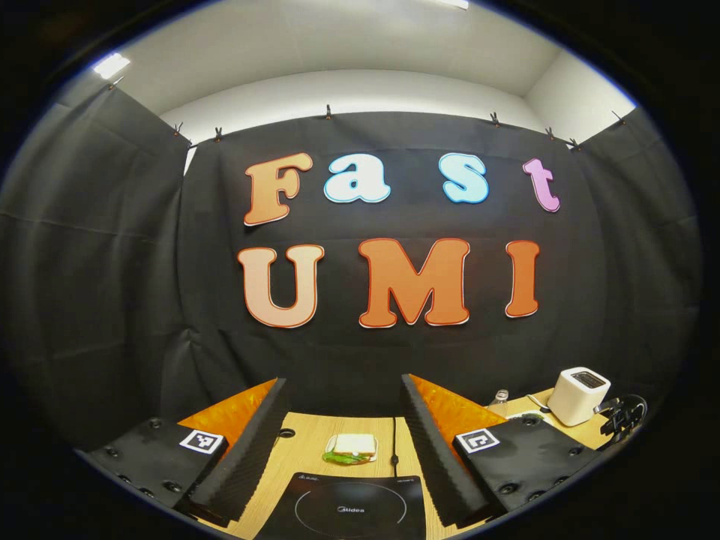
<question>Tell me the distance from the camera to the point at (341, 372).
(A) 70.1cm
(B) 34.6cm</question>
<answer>A</answer>
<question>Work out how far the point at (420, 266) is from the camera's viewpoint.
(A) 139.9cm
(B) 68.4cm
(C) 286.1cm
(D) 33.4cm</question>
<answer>B</answer>
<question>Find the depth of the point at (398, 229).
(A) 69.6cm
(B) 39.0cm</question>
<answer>A</answer>
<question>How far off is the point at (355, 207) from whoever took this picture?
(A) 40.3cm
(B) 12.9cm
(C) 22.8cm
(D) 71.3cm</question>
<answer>D</answer>
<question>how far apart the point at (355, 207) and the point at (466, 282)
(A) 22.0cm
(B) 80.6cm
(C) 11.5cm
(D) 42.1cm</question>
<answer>D</answer>
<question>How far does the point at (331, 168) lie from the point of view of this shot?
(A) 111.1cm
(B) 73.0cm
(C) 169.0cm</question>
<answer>B</answer>
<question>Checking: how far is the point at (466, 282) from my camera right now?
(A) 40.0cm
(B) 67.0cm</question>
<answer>B</answer>
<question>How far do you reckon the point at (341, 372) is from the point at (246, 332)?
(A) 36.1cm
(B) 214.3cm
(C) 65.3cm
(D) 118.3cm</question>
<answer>A</answer>
